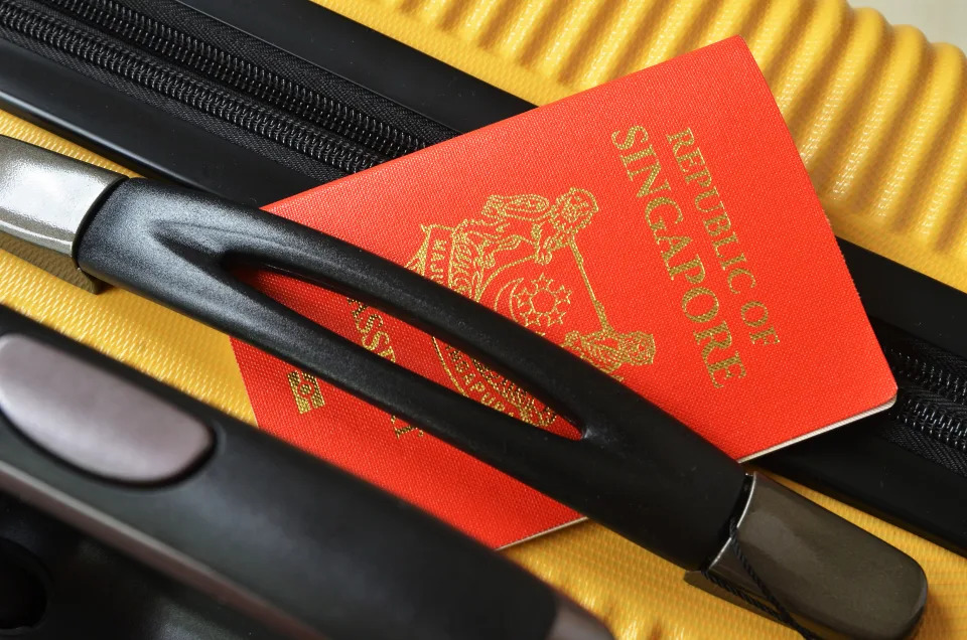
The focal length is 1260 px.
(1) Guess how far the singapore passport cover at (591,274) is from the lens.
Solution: The camera is 26.3 cm from the singapore passport cover at (591,274).
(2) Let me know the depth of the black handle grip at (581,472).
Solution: The camera is 23.7 cm from the black handle grip at (581,472).
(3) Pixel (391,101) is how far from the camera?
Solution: Somewhere near 28.4 cm.
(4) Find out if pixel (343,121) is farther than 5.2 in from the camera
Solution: Yes
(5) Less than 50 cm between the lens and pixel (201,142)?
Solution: Yes
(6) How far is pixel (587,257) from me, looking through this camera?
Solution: 26.3 cm or so.
